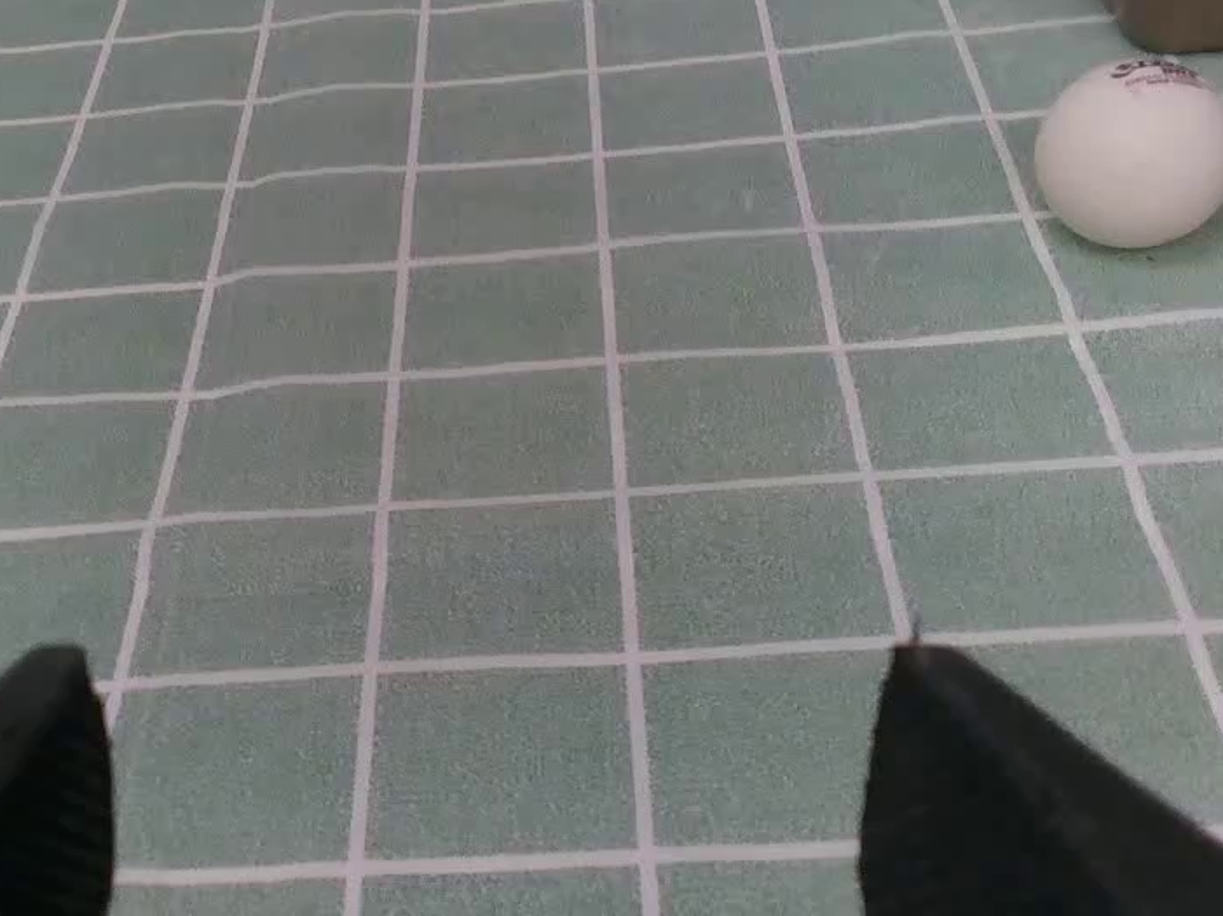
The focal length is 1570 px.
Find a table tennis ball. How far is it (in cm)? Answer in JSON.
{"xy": [1134, 136], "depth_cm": 32.5}
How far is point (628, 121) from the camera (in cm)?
40.9
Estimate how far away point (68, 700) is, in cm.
10.4
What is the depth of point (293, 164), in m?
0.413
